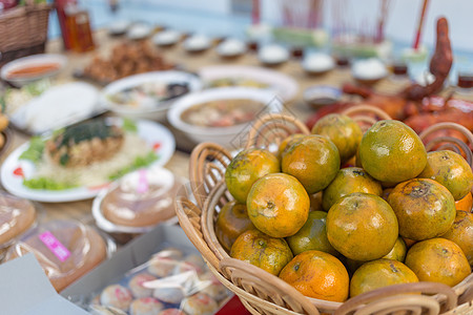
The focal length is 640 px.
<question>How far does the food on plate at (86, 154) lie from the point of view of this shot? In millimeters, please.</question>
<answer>1084 mm</answer>
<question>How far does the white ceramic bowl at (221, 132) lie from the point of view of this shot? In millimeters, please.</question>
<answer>1088 mm</answer>
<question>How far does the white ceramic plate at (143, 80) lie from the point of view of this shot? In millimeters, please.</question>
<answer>1389 mm</answer>
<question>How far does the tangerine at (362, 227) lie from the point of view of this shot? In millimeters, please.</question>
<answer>656 mm</answer>
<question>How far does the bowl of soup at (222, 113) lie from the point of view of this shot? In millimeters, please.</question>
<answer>1198 mm</answer>
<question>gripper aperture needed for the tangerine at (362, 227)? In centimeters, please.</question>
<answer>7.0 cm</answer>
